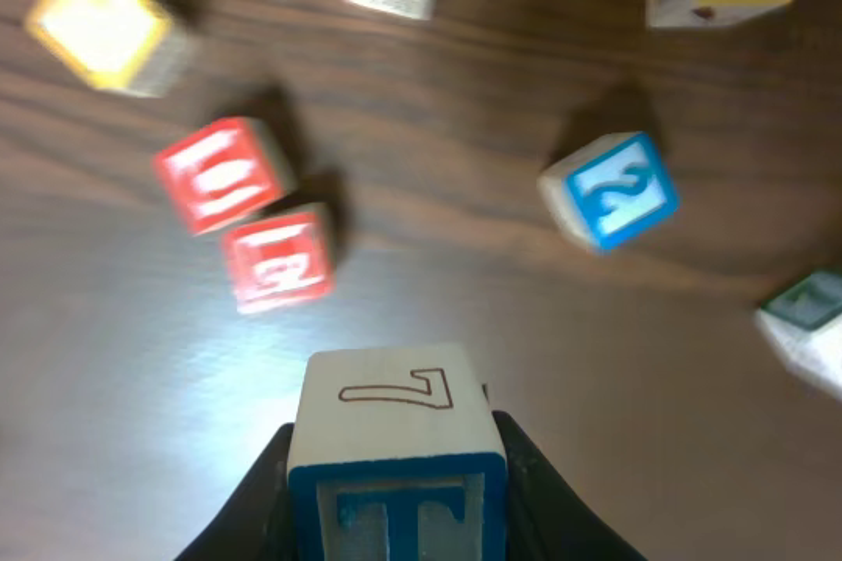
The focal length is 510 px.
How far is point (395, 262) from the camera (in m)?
0.207
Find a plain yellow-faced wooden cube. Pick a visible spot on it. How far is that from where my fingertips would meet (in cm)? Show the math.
Where the fingertips would meet: pixel (380, 463), depth ≈ 9.5 cm
Plain yellow-faced wooden cube: pixel (117, 39), depth ≈ 15.9 cm
Forward = object depth − fingertip depth = 15.9 − 9.5 = 6.4 cm
Right of the fingertips ≈ -8.3 cm
Down from the fingertips ≈ -11.0 cm
Distance = √(forward² + right² + down²) = √(6.4² + (-8.3)² + (-11.0)²) = 15.2 cm
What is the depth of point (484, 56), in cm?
18.7
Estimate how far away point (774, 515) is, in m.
0.233
